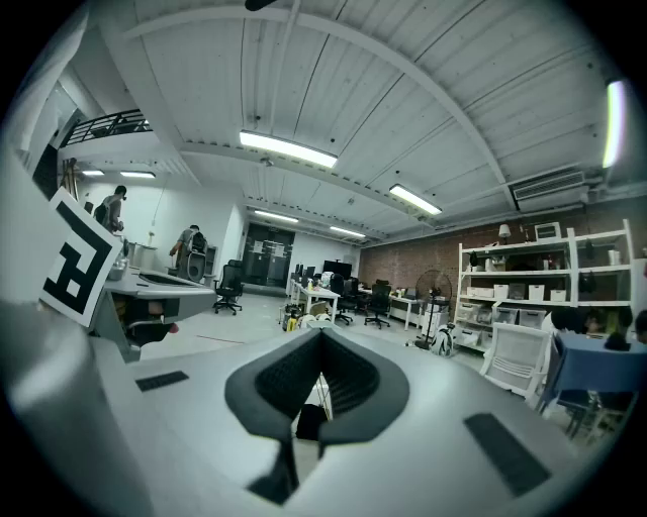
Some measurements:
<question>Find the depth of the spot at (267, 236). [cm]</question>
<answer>I'd estimate 481.8cm.</answer>
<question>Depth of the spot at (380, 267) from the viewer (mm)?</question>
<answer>It's roughly 5161mm from the lens.</answer>
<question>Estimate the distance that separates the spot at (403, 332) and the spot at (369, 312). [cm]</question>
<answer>Straight line: 168.3cm.</answer>
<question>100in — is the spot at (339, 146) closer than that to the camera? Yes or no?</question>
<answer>Yes</answer>
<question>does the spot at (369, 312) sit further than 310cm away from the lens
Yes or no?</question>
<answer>Yes</answer>
